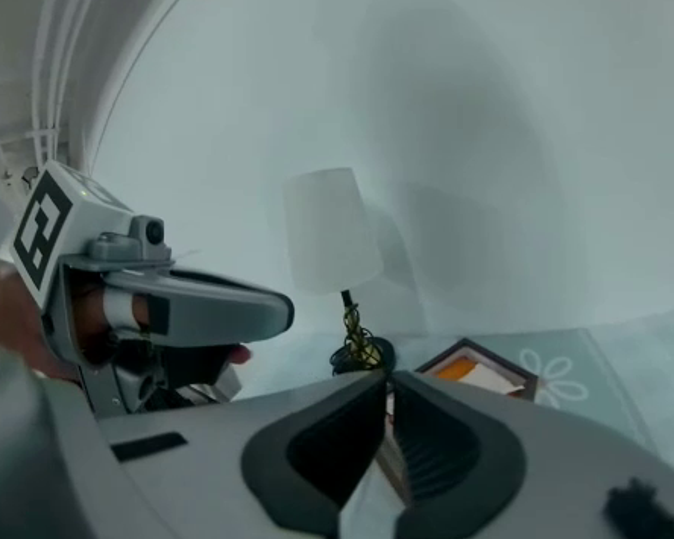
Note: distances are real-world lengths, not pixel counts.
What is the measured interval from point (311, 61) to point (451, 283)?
0.564m

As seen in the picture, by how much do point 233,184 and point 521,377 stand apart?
75.9 cm

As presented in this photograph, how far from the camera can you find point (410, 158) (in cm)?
37.4

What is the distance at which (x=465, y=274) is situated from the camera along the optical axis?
15.45 inches

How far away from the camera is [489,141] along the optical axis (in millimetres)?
293

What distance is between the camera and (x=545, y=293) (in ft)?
1.043

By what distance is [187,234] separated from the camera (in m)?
0.849

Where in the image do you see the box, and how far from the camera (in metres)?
(474, 368), 0.250 metres

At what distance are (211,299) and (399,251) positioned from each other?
386 mm

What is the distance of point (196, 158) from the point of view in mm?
691

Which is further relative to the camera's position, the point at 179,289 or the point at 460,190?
the point at 460,190

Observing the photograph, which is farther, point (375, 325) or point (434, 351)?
point (375, 325)

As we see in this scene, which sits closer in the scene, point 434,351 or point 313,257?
point 313,257

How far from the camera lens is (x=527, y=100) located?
23.3 cm

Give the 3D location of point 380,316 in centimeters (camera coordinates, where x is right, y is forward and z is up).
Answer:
(9.8, 52.4, -11.1)

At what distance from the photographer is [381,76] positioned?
0.344m

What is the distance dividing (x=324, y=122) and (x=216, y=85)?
1.435ft

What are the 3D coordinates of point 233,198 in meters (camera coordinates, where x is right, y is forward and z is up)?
(-0.305, 0.641, 0.199)
